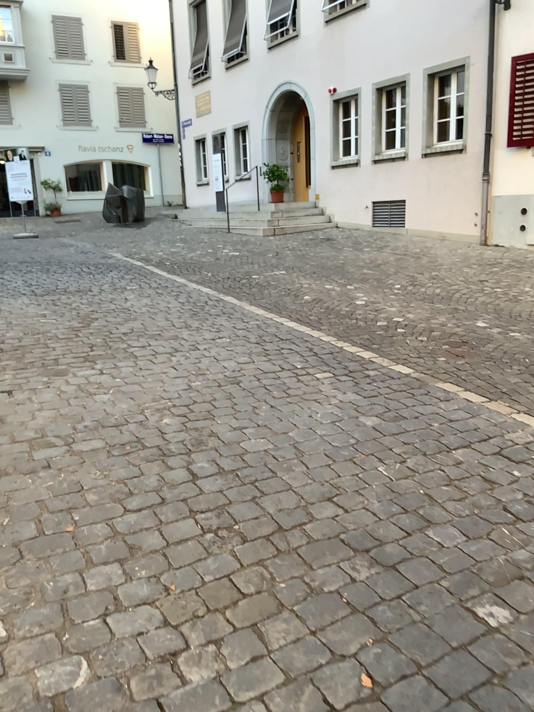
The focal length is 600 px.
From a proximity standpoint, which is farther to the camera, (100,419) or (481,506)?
(100,419)

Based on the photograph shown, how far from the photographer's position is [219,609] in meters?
1.90

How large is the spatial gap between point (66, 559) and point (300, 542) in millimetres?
850

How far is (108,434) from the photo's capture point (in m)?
3.12

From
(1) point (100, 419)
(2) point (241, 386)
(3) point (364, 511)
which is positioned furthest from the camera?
(2) point (241, 386)

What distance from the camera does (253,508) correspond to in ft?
8.15

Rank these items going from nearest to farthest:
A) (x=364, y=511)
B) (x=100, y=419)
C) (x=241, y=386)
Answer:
(x=364, y=511) → (x=100, y=419) → (x=241, y=386)

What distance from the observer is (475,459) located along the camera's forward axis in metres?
3.06

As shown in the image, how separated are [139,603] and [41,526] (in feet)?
1.98

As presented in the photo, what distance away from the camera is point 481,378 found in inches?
168

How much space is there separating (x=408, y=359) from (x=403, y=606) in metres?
2.96

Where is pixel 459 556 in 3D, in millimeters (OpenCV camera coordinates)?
(724, 780, 2234)

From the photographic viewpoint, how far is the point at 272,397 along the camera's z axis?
12.4ft

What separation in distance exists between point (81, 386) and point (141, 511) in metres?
1.59

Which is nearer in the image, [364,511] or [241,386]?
[364,511]

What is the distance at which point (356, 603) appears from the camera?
194 cm

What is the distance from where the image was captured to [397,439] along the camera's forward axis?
325 cm

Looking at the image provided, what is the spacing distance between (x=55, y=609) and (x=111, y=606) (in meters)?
0.17

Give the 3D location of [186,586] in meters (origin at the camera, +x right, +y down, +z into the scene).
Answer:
(-0.27, 0.80, 2.00)

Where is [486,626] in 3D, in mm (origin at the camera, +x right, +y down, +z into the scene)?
(694, 872, 1872)

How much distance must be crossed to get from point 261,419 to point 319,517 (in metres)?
1.05

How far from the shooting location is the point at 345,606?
1.93 meters
